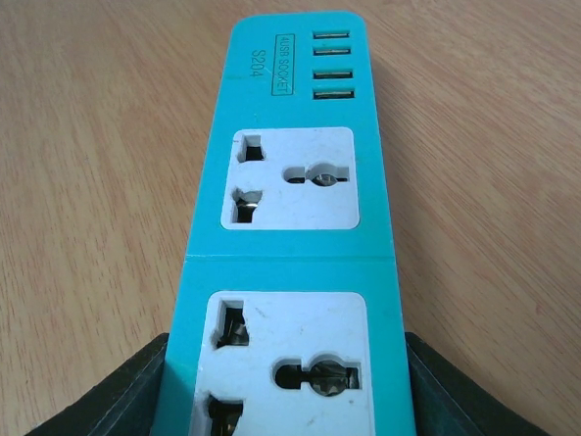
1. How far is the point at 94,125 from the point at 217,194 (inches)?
3.9 in
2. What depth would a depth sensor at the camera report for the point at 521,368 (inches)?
3.9 in
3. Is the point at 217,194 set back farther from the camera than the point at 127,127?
no
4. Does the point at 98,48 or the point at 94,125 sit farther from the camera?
the point at 98,48
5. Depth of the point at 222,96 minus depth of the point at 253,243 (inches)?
1.1 in
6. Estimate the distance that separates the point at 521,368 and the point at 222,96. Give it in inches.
4.4 in
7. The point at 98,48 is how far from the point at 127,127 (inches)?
2.7 in
